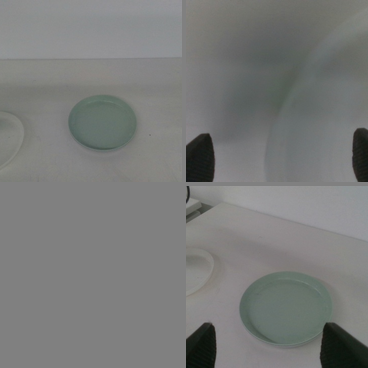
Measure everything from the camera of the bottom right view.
Of the two, point column 272, row 348 and the green bowl near column 285, row 306, the one nearest the camera is point column 272, row 348.
The camera is separated from point column 358, row 279 by 52.0 centimeters.
Measured from the camera, point column 252, row 292 is 51.3 centimeters away.
Point column 366, row 308 lies at roughly 46.4 centimeters from the camera.
Point column 201, row 202 appears at a camera distance of 99.5 centimeters.
distance from point column 362, row 350 to the green bowl near column 285, row 306 is roughly 39.4 centimeters
